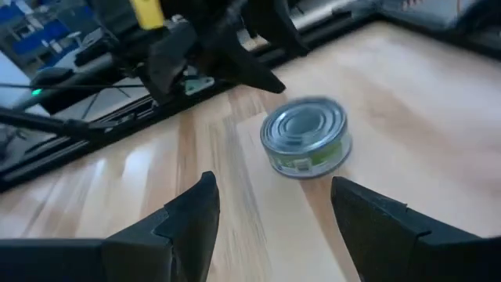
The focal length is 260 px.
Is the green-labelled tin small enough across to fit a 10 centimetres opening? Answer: Yes
